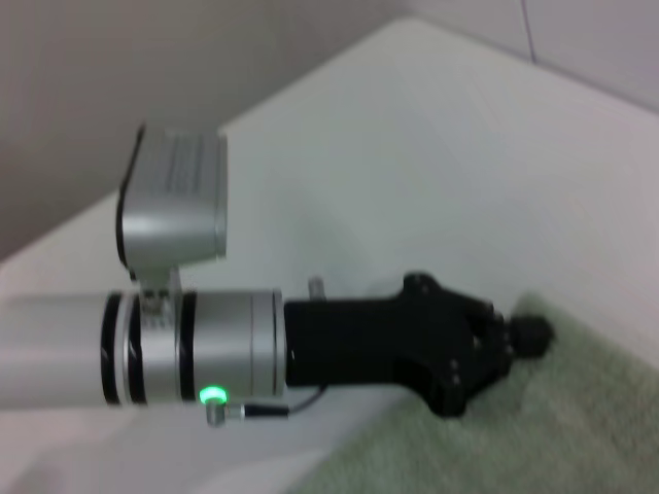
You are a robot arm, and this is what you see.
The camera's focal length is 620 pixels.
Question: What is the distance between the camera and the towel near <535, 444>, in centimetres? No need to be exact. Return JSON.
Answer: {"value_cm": 31}

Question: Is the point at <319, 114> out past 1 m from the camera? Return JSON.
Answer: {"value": false}

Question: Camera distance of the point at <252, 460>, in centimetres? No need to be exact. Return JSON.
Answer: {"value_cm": 36}

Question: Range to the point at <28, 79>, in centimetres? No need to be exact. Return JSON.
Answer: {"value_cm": 86}

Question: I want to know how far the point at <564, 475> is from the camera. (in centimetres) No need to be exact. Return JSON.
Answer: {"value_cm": 29}

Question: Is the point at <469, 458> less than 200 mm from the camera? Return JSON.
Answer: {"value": false}

